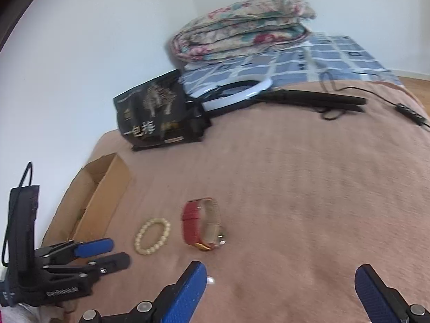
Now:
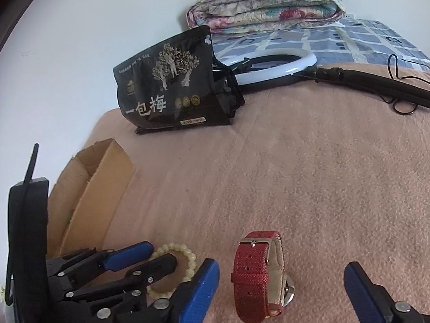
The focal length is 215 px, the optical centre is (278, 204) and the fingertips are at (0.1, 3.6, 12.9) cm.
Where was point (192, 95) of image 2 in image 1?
[172, 121]
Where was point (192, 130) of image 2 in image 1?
[173, 146]
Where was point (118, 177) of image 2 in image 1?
[120, 182]
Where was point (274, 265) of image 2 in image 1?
[213, 221]
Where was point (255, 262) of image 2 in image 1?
[191, 212]
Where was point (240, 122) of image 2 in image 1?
[206, 138]
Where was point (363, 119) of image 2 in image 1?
[293, 127]
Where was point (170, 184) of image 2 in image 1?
[157, 183]
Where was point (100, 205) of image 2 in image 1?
[107, 200]
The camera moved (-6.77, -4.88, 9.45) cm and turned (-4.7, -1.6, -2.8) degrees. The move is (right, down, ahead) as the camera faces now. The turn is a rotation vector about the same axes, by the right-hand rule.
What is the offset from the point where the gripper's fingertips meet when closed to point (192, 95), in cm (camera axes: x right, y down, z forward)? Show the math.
Match in image 1: (172, 121)
Lens distortion: too large to triangulate
Depth ≈ 25.8 cm
Right of the camera ≈ -12.2 cm
Down from the camera ≈ -15.3 cm
Offset = (right, down, depth) - fingertips = (-12.2, -15.3, 25.8) - (0.1, 3.6, 12.9) = (-12.3, -18.9, 12.9) cm
Is that point where the fingertips would close? no
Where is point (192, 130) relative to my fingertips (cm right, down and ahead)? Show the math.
Match in image 1: (173, 146)
Lens distortion: too large to triangulate
Depth ≈ 30.1 cm
Right of the camera ≈ -13.4 cm
Down from the camera ≈ -11.5 cm
Offset = (right, down, depth) - fingertips = (-13.4, -11.5, 30.1) - (0.1, 3.6, 12.9) = (-13.5, -15.1, 17.2) cm
Is that point where the fingertips would close? no
